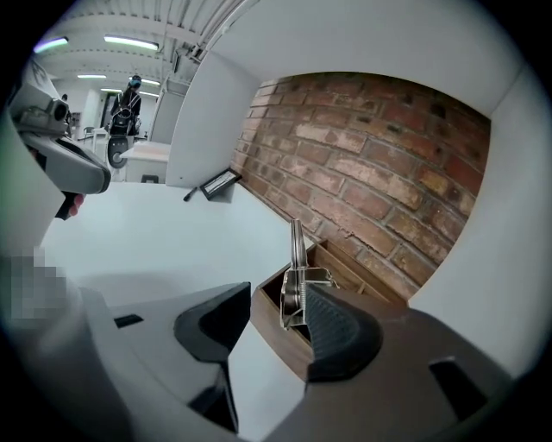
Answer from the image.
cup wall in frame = N
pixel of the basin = no basin in view
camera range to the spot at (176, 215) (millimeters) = 302
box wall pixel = (274, 326)
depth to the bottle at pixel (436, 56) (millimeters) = bottle not found
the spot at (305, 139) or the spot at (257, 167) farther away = spot at (257, 167)
